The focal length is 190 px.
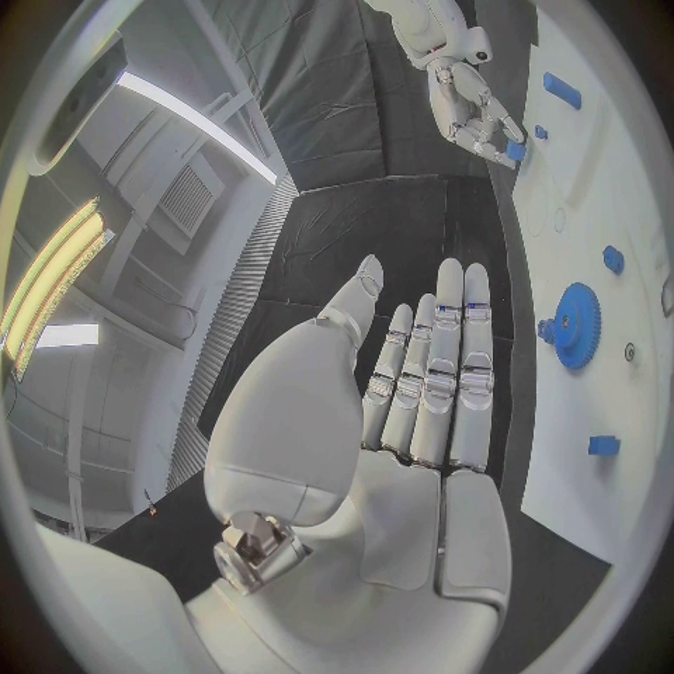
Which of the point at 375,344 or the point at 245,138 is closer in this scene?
the point at 375,344

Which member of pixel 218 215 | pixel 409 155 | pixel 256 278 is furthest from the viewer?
pixel 218 215

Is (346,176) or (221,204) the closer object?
(346,176)

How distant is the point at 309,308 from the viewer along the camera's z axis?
36.55 inches

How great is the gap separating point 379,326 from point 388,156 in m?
0.894

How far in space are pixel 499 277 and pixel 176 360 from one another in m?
2.142

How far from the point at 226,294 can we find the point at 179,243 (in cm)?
68.3

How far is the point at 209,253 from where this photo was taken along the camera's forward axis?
4.839 feet

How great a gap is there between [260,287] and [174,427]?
3.873 ft

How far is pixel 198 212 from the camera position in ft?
4.424

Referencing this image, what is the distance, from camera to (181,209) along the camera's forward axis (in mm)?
1188

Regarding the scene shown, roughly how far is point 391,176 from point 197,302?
1713 millimetres

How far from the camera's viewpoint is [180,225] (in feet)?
4.019

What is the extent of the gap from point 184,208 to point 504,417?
7.705 feet

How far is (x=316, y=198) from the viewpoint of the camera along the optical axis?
1193 mm

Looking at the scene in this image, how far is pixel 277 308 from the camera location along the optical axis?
40.32 inches

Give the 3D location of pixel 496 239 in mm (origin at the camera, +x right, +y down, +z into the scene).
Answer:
(678, -351, 627)

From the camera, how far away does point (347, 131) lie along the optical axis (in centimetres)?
86.7

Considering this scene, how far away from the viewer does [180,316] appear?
131.1 centimetres

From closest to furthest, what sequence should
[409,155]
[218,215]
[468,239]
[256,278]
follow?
[468,239] < [409,155] < [256,278] < [218,215]

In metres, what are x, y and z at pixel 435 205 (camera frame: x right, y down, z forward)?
(0.482, -0.545, 0.810)

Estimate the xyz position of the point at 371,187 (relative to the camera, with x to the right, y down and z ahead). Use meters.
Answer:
(0.188, -0.752, 1.028)

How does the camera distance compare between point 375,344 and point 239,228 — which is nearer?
point 375,344
